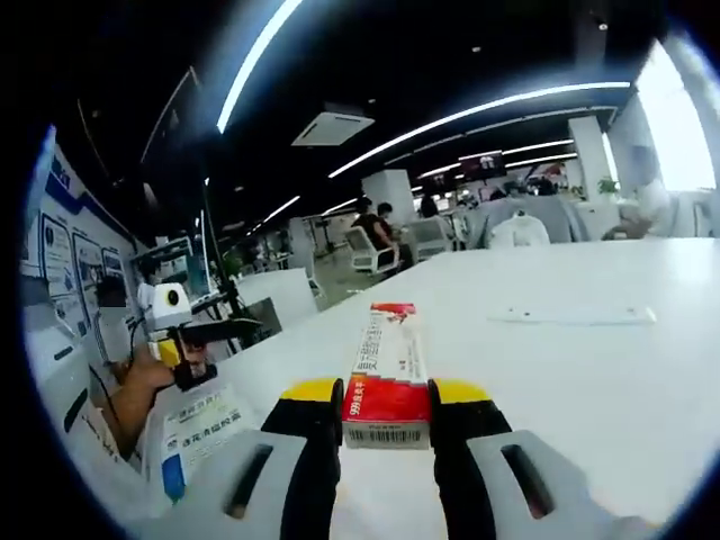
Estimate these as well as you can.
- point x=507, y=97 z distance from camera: 263.5 centimetres
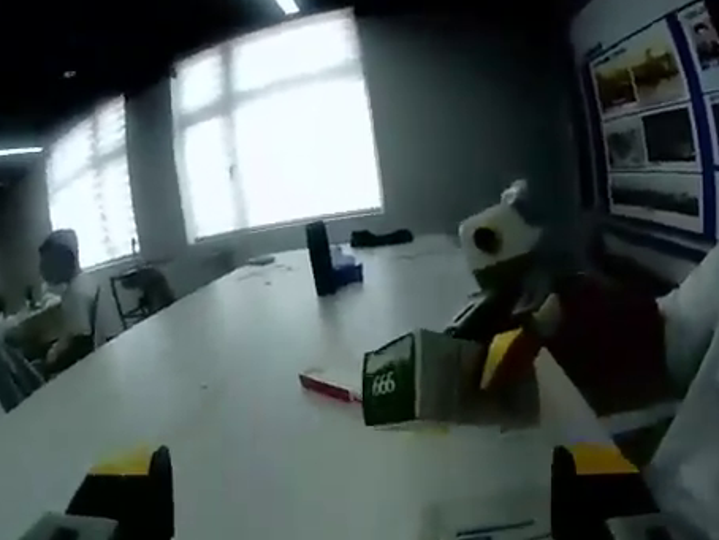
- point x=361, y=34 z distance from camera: 215.7 centimetres
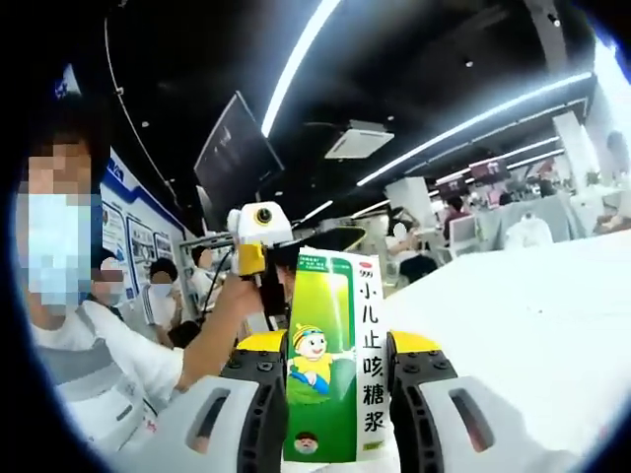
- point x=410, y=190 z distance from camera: 488.8 centimetres
